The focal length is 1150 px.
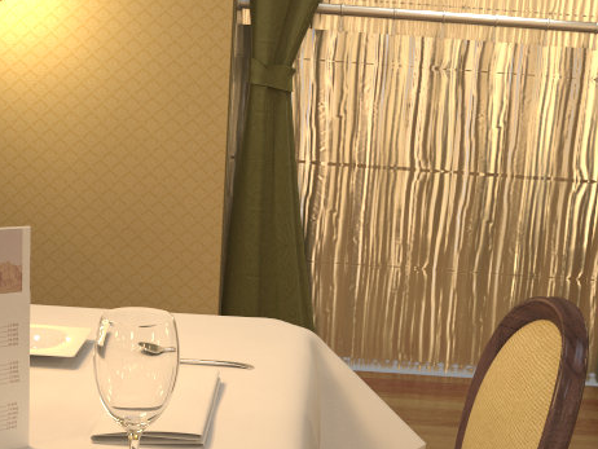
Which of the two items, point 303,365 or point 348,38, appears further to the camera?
point 348,38

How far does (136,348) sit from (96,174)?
3.05 m

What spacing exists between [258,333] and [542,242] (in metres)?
2.54

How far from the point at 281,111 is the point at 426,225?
703 millimetres

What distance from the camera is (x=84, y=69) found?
4.04 metres

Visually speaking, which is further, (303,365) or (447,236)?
(447,236)

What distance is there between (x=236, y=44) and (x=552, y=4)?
115 cm

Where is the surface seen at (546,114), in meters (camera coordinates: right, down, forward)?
(0.91, -0.40, 4.24)

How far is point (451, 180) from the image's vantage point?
428 cm

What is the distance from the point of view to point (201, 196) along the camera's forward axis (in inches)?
162

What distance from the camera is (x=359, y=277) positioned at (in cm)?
434

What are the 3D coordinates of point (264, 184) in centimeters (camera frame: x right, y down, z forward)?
(-12, -14, 414)

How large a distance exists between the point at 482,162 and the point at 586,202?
0.42 meters

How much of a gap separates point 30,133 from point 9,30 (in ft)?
1.17

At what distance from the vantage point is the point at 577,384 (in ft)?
4.31

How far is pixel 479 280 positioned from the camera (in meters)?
4.34

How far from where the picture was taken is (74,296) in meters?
4.19

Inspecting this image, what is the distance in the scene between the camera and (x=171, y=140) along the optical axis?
4082 mm

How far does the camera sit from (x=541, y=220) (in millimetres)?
4303

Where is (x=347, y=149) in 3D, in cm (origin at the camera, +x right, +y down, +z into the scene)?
(18, -28, 427)

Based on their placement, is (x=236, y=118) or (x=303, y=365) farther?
(x=236, y=118)
